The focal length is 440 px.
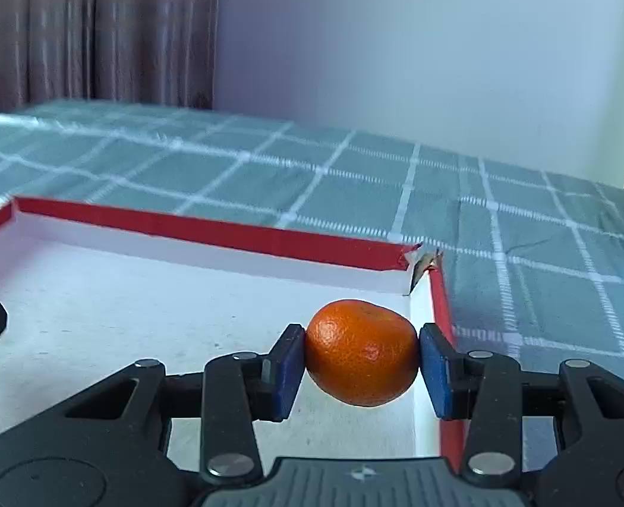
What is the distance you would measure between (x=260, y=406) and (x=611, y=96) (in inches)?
40.06

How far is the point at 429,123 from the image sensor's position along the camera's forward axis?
104.1cm

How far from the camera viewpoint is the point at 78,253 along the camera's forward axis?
0.971 feet

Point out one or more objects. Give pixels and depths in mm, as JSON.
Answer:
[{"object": "checked cloth", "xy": [574, 307], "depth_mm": 284}]

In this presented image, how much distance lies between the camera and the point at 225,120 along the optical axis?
0.608 metres

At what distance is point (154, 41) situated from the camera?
1.122 metres

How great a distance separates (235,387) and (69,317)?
8.01 inches

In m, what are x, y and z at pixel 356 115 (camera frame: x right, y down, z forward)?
(0.115, -0.365, 1.132)

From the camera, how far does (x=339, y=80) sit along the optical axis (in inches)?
43.94

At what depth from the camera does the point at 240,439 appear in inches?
2.64

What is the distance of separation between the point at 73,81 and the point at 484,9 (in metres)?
0.974

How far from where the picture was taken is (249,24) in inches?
46.28

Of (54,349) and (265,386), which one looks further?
(54,349)

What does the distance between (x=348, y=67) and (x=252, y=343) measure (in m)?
1.006

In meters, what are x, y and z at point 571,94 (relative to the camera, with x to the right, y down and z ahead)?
(0.572, -0.353, 0.823)

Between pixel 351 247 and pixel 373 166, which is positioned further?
pixel 373 166

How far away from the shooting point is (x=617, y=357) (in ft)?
0.778

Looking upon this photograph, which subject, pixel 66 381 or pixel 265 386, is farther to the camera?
pixel 66 381
